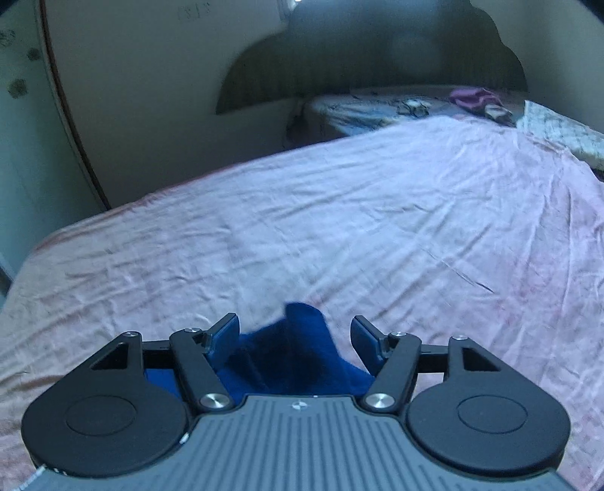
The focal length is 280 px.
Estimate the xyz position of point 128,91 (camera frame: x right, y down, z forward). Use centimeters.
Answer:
(-79.3, -75.5, 98.7)

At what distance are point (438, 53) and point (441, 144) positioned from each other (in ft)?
3.898

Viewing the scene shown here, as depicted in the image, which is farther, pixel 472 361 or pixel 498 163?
pixel 498 163

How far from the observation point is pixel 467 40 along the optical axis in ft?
3.498

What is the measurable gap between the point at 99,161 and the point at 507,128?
68.82 inches

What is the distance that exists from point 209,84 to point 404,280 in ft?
4.095

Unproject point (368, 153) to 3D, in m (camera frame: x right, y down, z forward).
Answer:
(0.136, -0.187, 0.503)

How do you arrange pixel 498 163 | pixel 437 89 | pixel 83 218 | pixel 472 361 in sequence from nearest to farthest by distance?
1. pixel 472 361
2. pixel 498 163
3. pixel 83 218
4. pixel 437 89

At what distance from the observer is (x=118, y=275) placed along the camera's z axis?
339 millimetres

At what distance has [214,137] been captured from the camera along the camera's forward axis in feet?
4.078

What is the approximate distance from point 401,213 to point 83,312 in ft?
1.469

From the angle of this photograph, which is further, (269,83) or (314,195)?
(269,83)

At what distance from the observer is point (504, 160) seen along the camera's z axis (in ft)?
1.372

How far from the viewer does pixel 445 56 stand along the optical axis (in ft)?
3.729

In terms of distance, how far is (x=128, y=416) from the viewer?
0.049 meters

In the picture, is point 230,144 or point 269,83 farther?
point 230,144

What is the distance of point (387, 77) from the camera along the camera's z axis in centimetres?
120.5

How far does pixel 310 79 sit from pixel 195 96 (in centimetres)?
54.4

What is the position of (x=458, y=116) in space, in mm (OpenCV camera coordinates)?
(521, -439, 721)

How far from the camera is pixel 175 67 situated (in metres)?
0.986

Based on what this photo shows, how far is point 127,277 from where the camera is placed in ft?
1.095

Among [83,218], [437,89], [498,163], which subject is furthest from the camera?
[437,89]

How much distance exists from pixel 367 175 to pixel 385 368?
0.405 metres
